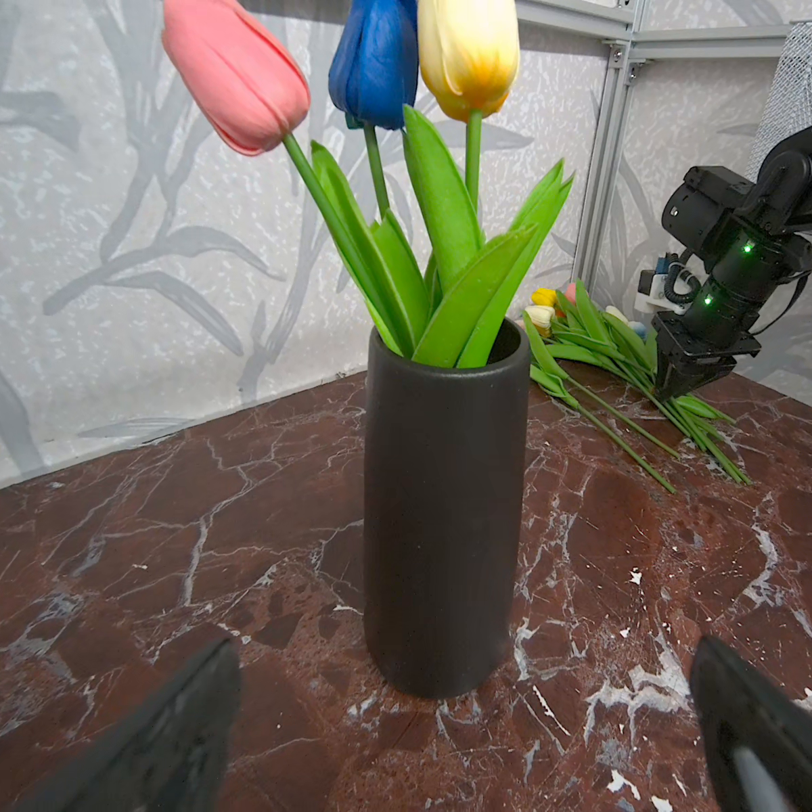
**Question:** Suppose this photo were printed on window glass so it reads correctly from indoors. Seen from indoors, is the black vase to the left or right of the pink tulip at (x=239, y=72)?
**Answer:** Right

**Question:** From the viewpoint of someone looking back toward the camera, is the pink tulip at (x=239, y=72) left of the black vase?
**Answer:** No

